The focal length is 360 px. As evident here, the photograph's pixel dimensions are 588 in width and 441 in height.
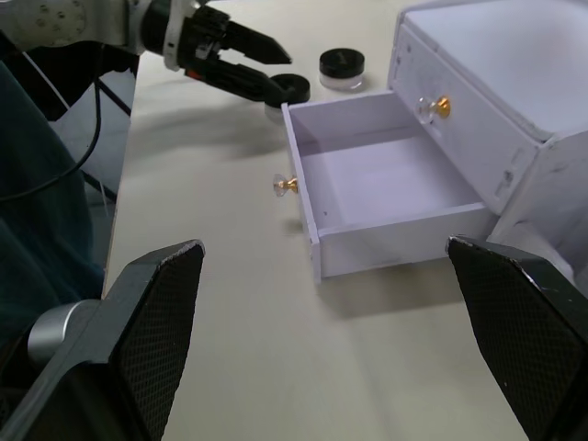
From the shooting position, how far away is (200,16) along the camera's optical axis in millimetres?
305

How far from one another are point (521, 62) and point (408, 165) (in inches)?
4.67

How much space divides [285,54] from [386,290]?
0.253m

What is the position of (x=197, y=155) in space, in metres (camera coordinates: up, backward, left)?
(0.059, -0.347, 0.093)

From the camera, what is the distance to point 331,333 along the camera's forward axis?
8.97 inches

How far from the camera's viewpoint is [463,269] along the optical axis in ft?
0.322

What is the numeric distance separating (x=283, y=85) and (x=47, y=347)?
1.113 ft

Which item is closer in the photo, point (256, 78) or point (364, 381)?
point (364, 381)

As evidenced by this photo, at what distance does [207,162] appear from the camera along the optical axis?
34.1 cm

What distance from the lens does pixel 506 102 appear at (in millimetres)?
181

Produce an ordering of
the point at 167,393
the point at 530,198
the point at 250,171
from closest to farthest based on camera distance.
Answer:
1. the point at 167,393
2. the point at 530,198
3. the point at 250,171

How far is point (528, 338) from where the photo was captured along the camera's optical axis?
2.76 inches

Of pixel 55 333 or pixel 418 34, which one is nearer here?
pixel 418 34

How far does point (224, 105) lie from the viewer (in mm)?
403

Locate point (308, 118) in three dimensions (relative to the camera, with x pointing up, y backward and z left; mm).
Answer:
(84, -308, -12)

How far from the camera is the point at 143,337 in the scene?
6.2cm

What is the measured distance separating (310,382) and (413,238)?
11.1 centimetres

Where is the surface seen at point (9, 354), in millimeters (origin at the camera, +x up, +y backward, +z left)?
(-118, -305, 245)

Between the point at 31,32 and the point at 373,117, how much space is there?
29.9 cm

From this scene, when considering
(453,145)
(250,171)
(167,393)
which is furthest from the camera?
(250,171)

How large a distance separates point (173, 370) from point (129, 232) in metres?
0.241

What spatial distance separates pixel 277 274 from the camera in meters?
0.258

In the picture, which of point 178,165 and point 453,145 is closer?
point 453,145
